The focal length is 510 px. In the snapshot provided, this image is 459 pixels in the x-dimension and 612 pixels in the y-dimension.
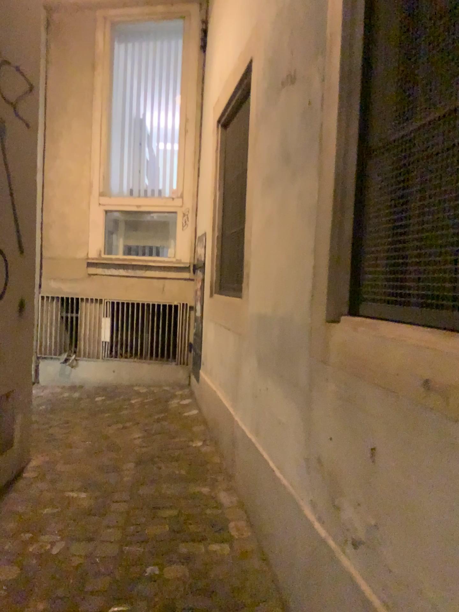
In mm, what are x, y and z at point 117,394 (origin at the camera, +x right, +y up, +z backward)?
(-979, -836, -4445)

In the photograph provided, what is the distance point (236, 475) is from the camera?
259 cm

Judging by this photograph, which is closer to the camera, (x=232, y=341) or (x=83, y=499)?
(x=83, y=499)

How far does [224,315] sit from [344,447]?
73.3 inches

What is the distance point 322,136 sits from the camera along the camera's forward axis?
1588mm

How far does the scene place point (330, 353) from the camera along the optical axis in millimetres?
1472

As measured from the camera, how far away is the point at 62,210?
4.98m

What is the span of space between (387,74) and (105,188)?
389 centimetres

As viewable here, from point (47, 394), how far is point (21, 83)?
9.05 feet

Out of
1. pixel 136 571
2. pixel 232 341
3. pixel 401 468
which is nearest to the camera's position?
pixel 401 468

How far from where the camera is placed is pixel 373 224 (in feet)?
4.91

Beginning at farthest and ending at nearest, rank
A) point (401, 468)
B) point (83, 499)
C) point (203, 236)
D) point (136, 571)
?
point (203, 236) → point (83, 499) → point (136, 571) → point (401, 468)

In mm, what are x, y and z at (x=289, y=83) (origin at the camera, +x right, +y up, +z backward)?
(230, 819, -1922)

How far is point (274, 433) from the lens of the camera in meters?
2.00

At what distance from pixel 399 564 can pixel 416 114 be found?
101 centimetres

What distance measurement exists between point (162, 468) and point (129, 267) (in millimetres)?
2414

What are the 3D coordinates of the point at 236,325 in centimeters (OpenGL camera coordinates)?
(4, -14, -279)

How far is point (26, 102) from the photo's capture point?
8.41ft

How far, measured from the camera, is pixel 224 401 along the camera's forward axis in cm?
298

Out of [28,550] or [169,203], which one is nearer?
[28,550]

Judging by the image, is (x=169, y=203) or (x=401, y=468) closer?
(x=401, y=468)

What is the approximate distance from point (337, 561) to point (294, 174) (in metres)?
1.25

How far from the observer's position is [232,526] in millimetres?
2250
